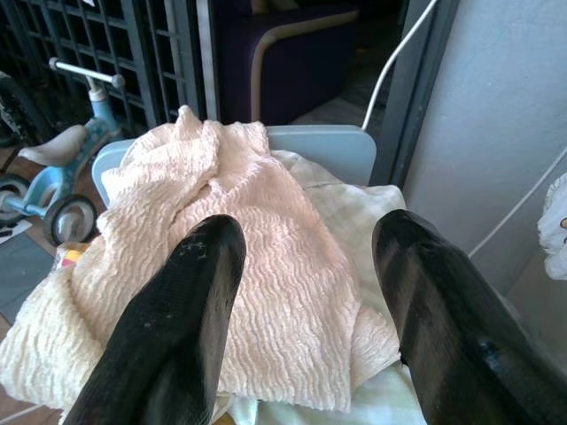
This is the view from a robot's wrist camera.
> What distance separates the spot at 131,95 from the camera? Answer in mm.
1327 mm
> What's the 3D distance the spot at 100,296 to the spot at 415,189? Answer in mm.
835 mm
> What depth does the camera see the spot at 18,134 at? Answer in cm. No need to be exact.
129 cm
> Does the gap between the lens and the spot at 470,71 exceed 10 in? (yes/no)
Yes
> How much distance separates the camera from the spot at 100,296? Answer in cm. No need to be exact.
21 cm
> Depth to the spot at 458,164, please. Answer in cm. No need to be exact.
83 cm
